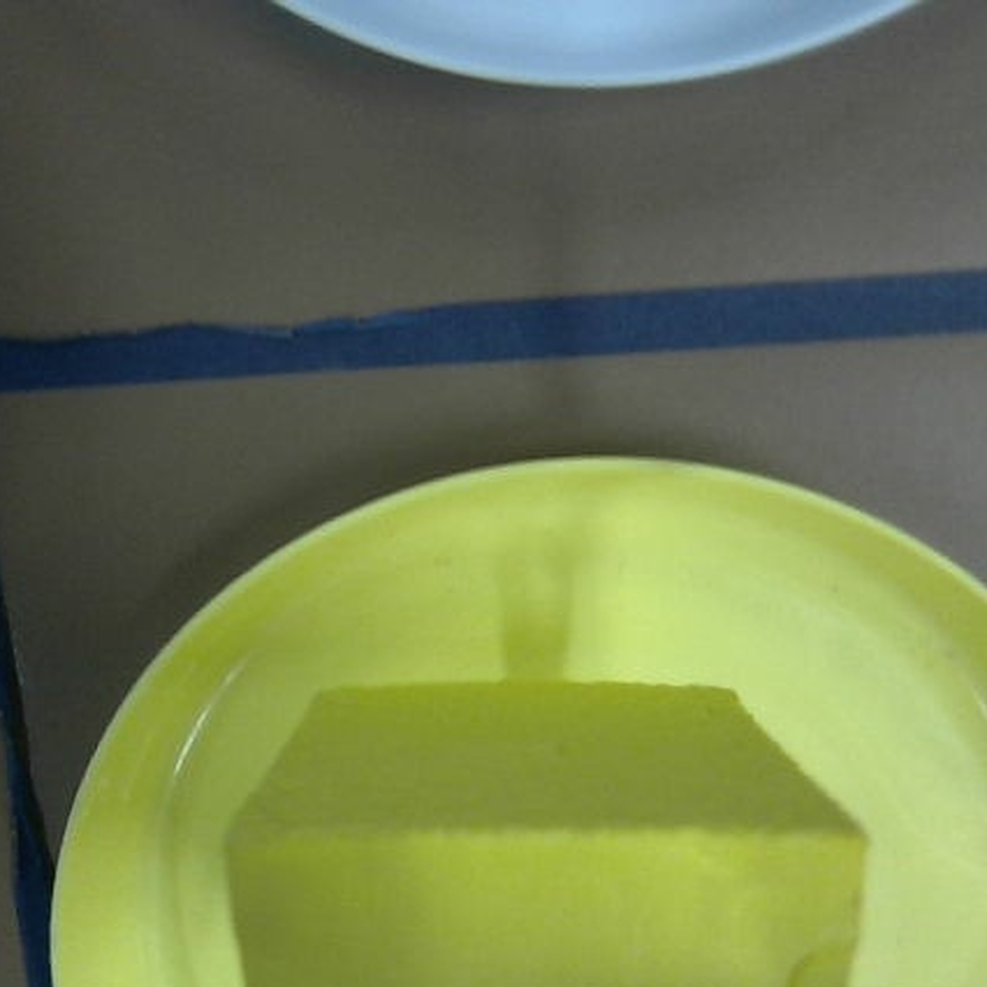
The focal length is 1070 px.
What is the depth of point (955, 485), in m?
0.189
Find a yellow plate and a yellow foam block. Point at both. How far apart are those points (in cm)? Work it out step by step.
Yellow plate: pixel (900, 682), depth ≈ 19.1 cm
Yellow foam block: pixel (522, 897), depth ≈ 10.1 cm
Offset in the image plane ≈ 7.5 cm
Depth offset = 19.1 - 10.1 = 9.0 cm
Distance = √(offset in the image plane² + depth offset²) = √(7.5² + 9.0²) = 11.7 cm
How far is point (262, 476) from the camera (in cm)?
19.5
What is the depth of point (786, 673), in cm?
19.2
